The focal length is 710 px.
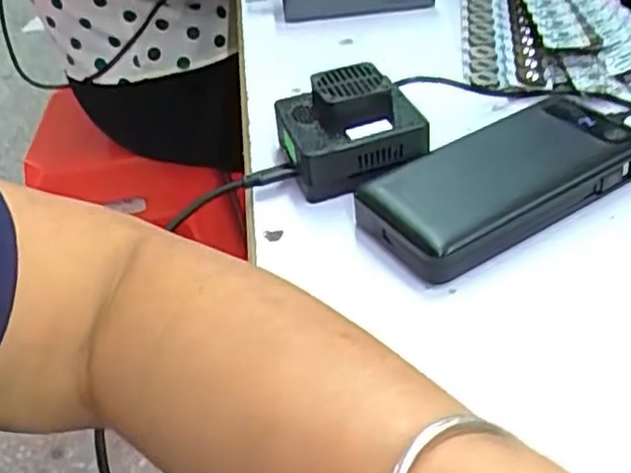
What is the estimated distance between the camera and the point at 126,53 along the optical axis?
812 mm

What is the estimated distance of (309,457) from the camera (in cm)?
18.0

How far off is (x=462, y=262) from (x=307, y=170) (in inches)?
4.39

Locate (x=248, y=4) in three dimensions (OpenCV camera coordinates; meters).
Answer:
(-0.065, -0.225, 0.691)

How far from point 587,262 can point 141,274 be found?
23.1 centimetres

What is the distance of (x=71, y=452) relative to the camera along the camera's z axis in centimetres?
117.0

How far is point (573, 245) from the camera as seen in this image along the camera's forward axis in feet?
1.212

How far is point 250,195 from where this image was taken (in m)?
0.421

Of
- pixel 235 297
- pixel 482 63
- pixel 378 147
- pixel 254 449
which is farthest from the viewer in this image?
pixel 482 63

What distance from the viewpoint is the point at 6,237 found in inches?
8.15

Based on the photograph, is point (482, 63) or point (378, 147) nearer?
point (378, 147)

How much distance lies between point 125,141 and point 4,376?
786 mm

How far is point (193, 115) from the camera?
3.015 ft

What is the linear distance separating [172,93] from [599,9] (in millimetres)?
512

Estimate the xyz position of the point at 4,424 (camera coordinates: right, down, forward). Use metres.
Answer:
(-0.104, 0.063, 0.239)

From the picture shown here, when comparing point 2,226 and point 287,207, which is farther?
point 287,207

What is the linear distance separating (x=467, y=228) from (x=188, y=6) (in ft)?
2.055

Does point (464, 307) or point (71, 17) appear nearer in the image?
point (464, 307)

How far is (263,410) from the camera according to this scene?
19.5 cm

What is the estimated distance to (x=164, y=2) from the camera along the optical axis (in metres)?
0.851

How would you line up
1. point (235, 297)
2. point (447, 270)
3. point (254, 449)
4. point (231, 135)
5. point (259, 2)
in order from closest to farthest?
point (254, 449)
point (235, 297)
point (447, 270)
point (259, 2)
point (231, 135)

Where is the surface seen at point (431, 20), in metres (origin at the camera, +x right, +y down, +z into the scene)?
(0.106, -0.198, 0.650)
